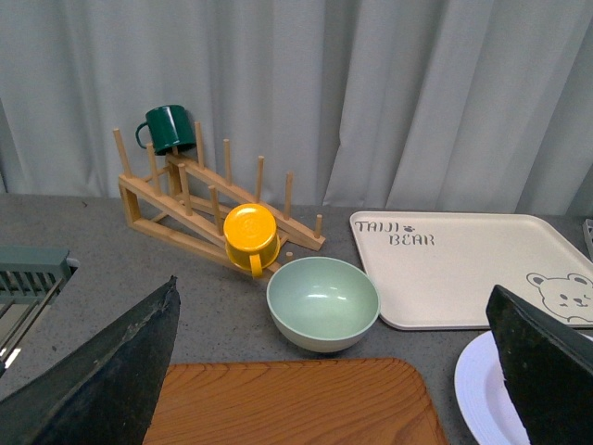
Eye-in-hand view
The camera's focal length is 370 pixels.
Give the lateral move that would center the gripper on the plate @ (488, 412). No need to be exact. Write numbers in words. Right by eighteen centimetres
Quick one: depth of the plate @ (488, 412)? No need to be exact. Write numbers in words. Thirty-six centimetres
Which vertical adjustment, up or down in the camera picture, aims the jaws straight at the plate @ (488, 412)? Down
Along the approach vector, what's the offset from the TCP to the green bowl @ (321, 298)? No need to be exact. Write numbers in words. Thirty-one centimetres
